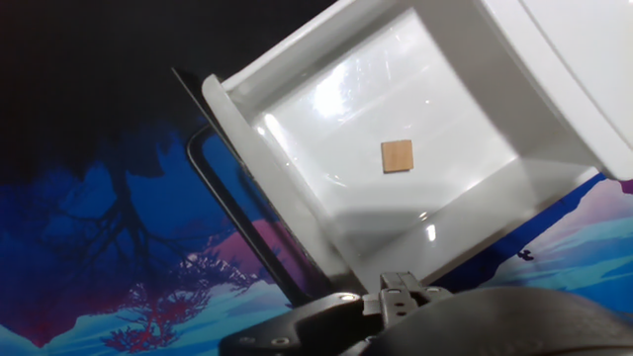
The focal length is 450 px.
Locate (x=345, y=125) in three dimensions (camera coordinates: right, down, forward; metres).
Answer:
(0.016, -0.039, 0.321)

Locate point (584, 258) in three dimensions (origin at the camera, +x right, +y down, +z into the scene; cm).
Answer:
(25.4, 7.7, 43.8)

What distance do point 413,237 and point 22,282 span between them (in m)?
0.376

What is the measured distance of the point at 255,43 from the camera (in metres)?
0.415

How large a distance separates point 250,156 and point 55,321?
32.7 cm

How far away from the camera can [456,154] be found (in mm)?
322

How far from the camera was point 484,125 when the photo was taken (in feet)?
1.051

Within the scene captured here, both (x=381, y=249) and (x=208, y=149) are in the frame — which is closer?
(x=381, y=249)

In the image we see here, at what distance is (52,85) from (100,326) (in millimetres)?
233

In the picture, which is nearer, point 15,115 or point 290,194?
point 290,194

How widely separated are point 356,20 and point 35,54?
1.043ft

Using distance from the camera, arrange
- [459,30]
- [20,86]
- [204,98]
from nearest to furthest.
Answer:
[204,98] < [459,30] < [20,86]

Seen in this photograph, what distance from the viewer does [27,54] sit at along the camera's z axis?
412 mm

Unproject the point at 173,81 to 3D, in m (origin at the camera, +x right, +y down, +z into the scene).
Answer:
(-0.138, -0.091, 0.416)

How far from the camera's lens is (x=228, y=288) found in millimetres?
434

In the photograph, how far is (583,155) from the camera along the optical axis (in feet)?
0.831

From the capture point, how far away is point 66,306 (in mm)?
432

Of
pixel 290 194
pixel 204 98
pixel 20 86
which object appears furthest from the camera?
pixel 20 86

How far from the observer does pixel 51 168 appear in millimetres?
421

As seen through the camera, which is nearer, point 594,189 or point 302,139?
point 302,139

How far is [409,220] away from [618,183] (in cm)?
24.7

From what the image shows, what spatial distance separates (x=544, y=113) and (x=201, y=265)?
32.3cm

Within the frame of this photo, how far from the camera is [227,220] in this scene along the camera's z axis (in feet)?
1.404
